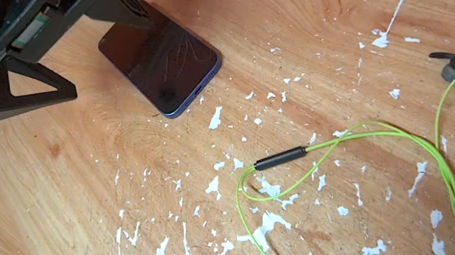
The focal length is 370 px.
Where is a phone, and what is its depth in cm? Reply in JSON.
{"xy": [162, 58], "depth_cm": 36.1}
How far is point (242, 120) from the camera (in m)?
0.297
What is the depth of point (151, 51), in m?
0.372
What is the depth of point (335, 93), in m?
0.274
